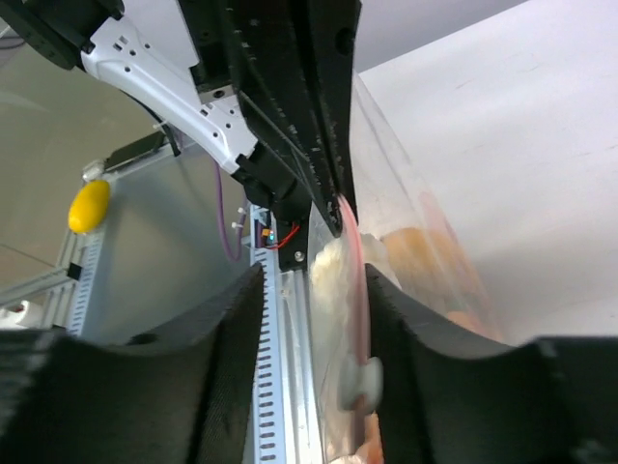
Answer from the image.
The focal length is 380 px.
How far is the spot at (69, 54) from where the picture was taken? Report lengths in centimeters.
38 centimeters
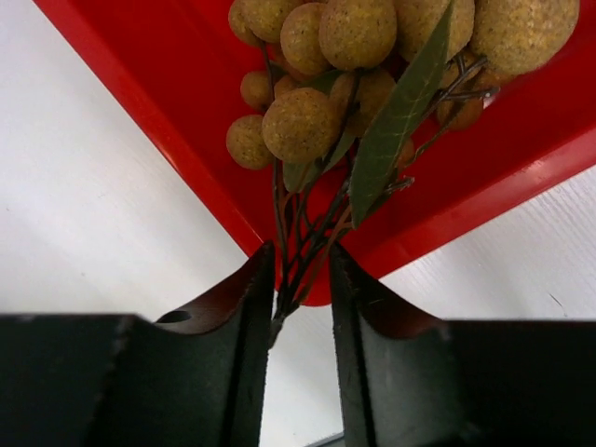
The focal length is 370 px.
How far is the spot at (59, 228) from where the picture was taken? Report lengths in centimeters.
29 centimeters
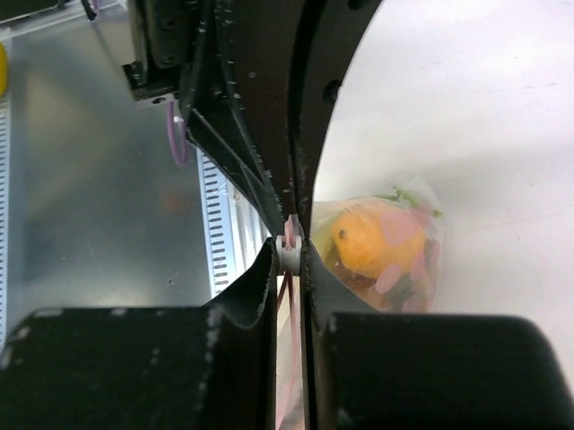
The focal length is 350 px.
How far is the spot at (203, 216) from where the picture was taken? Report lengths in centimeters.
52 centimeters
